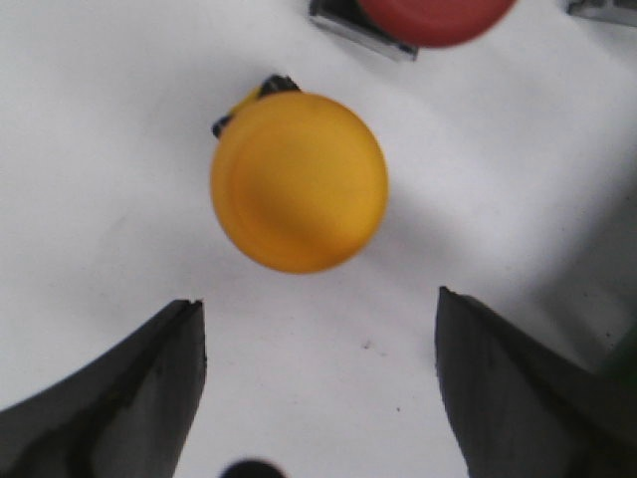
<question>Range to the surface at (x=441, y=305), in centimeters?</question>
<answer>13cm</answer>
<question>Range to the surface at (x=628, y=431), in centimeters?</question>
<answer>6cm</answer>
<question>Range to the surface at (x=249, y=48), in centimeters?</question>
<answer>17cm</answer>
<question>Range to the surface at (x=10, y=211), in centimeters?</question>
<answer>17cm</answer>
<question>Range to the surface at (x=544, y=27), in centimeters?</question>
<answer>17cm</answer>
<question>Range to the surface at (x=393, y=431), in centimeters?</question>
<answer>21cm</answer>
